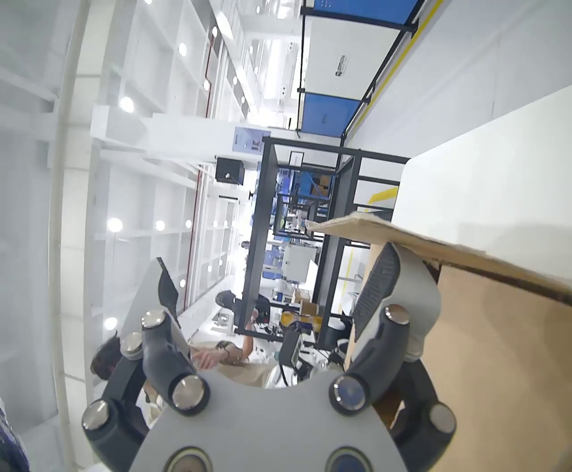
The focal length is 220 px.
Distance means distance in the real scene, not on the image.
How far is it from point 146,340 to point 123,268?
180.89 inches

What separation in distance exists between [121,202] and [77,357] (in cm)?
238.3

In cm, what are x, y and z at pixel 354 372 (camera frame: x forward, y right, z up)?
(6.4, 2.3, -4.0)

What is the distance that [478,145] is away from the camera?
1.160 ft

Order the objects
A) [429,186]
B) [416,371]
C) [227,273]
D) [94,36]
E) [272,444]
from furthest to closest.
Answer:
[227,273], [94,36], [429,186], [416,371], [272,444]

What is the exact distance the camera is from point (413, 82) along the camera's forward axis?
1873 mm

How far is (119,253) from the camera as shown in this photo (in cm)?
364.8

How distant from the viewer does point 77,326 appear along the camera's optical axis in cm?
293.0

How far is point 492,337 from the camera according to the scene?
13.1 centimetres

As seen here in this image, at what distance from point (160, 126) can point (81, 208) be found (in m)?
1.64

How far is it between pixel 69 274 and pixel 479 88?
4592 millimetres

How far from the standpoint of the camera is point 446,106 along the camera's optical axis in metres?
1.38

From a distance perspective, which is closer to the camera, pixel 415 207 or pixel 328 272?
pixel 415 207

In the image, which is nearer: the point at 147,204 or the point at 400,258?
the point at 400,258

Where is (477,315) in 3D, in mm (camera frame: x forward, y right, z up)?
(145, 143, -56)

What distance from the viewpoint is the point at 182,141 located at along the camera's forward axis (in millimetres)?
3343

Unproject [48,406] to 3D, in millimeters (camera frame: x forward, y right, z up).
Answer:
(2769, -3234, -2389)

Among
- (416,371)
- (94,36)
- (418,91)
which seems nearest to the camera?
(416,371)

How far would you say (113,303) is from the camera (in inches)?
144.58

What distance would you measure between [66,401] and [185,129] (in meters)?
4.44

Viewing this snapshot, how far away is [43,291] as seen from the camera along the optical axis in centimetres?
272.9

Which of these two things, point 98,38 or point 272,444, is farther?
point 98,38

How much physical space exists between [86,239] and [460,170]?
3828 millimetres
